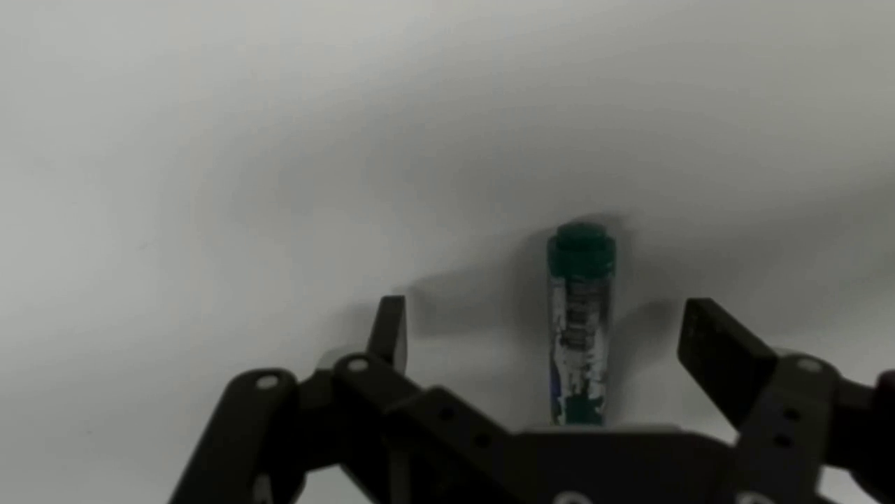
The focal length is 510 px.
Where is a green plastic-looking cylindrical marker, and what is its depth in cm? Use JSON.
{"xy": [582, 243], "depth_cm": 14.4}
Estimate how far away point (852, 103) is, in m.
0.144
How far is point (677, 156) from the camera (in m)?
0.150
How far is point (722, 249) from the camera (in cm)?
16.0
